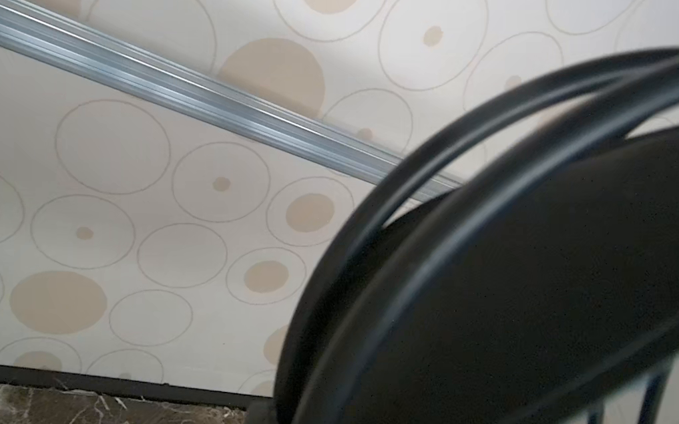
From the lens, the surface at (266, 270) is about 569 mm away.
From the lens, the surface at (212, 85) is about 366 mm away.
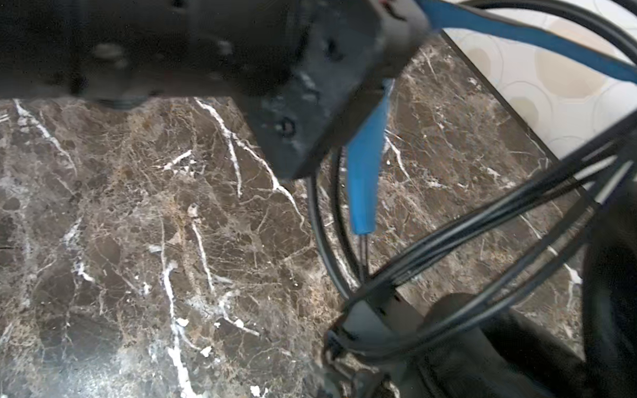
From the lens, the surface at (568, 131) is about 491 mm away.
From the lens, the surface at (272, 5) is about 96 mm away.
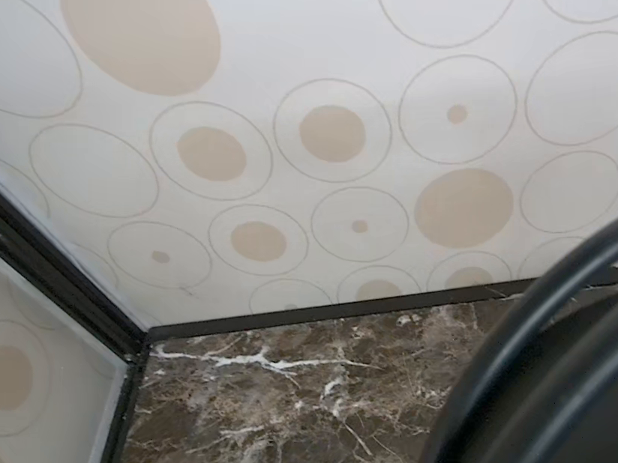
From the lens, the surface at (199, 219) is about 553 mm away.
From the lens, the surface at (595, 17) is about 364 mm away.
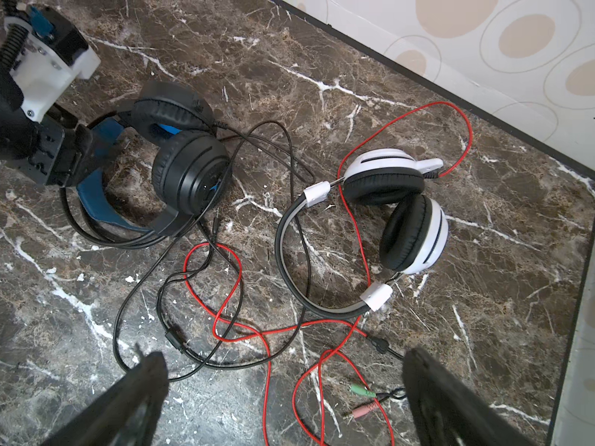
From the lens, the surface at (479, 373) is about 366 mm away.
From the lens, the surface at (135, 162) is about 357 mm away.
